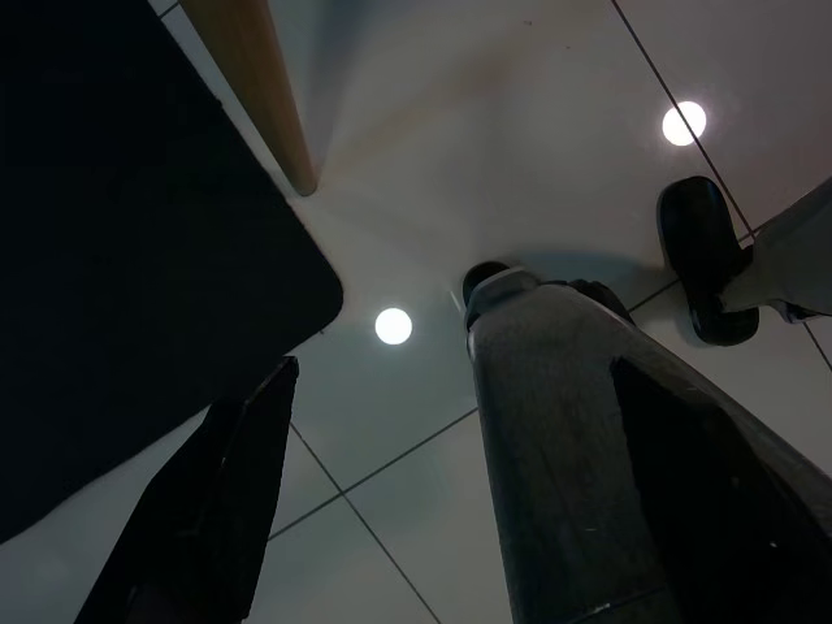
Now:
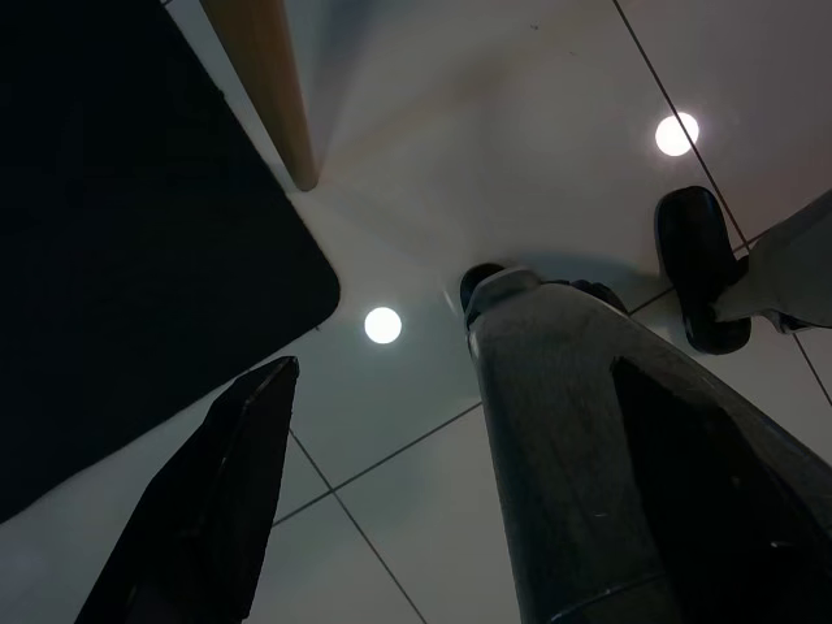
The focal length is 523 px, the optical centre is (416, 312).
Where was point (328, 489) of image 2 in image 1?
[338, 492]
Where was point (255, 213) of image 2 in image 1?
[256, 220]
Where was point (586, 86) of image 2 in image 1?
[584, 80]
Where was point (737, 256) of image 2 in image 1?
[742, 246]
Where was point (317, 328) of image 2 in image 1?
[322, 332]
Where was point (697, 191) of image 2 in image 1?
[699, 181]
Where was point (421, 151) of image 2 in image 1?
[420, 152]
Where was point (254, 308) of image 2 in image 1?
[258, 315]
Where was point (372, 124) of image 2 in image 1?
[370, 126]
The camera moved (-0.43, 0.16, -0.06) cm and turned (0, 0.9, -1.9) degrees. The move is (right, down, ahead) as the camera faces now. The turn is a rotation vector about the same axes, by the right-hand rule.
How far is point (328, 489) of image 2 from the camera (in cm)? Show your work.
Match in image 1: (338, 492)
Lens distortion: small
With the camera's turn undone = (338, 492) rotated by (0, -0.9, 1.9) degrees = (324, 490)
Disparity in x = 324 - 328 = -4 px, too small to triangulate
Depth ≈ 62.7 cm
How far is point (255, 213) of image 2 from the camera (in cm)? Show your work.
Match in image 1: (256, 220)
Lens distortion: small
With the camera's turn undone = (256, 220) rotated by (0, -0.9, 1.9) degrees = (250, 214)
Disparity in x = 250 - 255 = -5 px, too small to triangulate
Depth ≈ 56.1 cm
